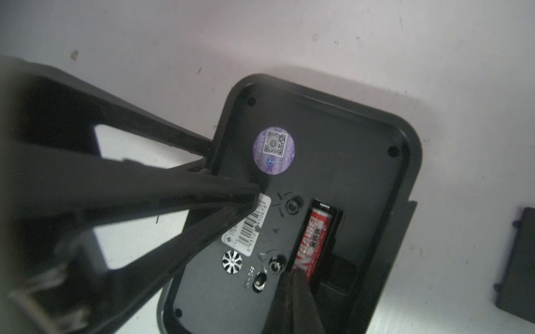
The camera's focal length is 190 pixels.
What horizontal-and-vertical displacement aligns the gripper with the white label at column 251, row 230? Measure in centimeters.
Answer: About 1.3 centimeters left and 0.8 centimeters up.
alignment move for the battery at column 313, row 240? Measure in centimeters.
Answer: Correction is 2.1 centimeters right and 1.3 centimeters up.
Measured only along the gripper's pointing direction, how far away from the fingertips is the battery at column 313, row 240? Measure in centimeters.
Answer: Estimated 1.2 centimeters.
how much further does the gripper need to advance to be level with the white label at column 251, row 230
Measure in centimeters.
Answer: 2.3 centimeters or so.
